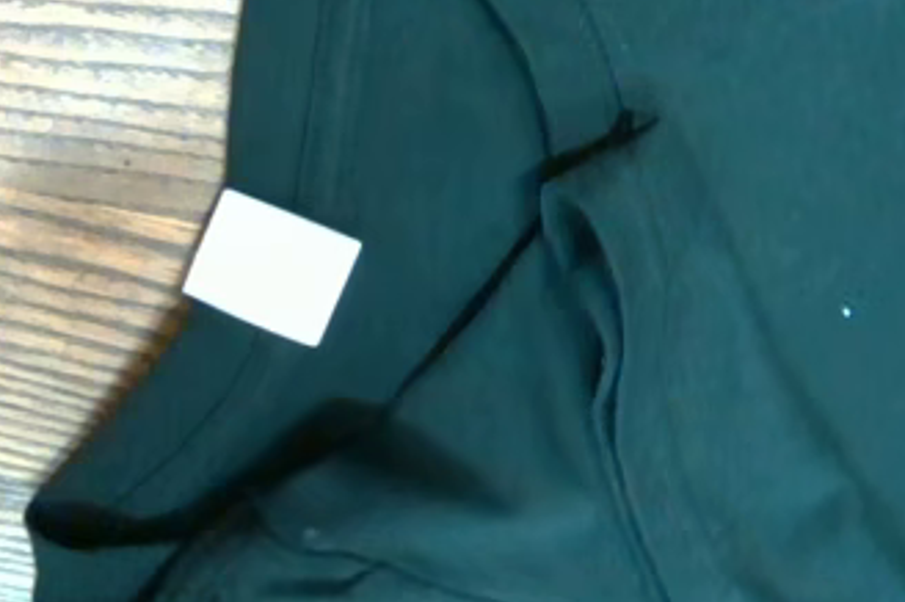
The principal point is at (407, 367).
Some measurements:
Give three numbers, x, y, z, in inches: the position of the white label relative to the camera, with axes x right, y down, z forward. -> (-1.3, -0.9, 8.5)
